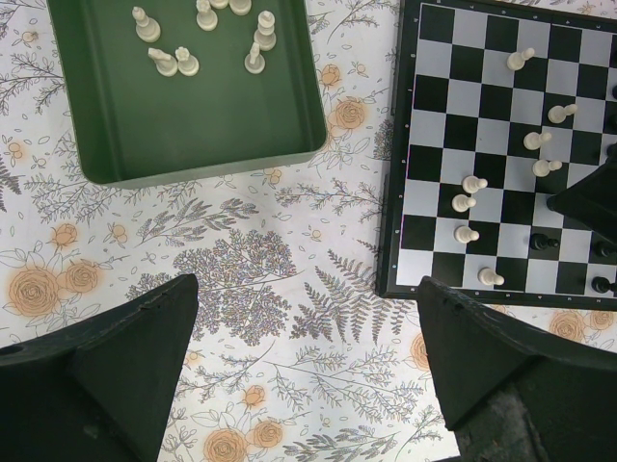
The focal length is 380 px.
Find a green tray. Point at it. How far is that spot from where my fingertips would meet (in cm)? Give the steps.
Where the fingertips would meet: pixel (305, 283), depth ≈ 14.9 cm
Green tray: pixel (150, 129), depth ≈ 32.7 cm
Ahead = object depth - fingertip depth = 32.7 - 14.9 = 17.8 cm
Right of the fingertips ≈ -13.7 cm
Down from the fingertips ≈ -11.1 cm
Total distance = √(ahead² + right² + down²) = √(17.8² + (-13.7)² + (-11.1)²) = 25.1 cm
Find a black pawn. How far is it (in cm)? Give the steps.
Pixel: (541, 241)
Edges: (530, 241), (558, 241)
Size in the image = 558 - 530 = 28 px
Actual size ≈ 2.8 cm
Distance = focal length × actual size / size in the image = 380 × 2.8 / 28 = 38.0 cm
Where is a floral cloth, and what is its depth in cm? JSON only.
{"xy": [305, 370], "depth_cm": 35.3}
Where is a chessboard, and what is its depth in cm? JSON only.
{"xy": [466, 111], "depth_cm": 34.3}
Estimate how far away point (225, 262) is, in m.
0.340
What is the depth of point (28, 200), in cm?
32.0
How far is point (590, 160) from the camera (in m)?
0.359
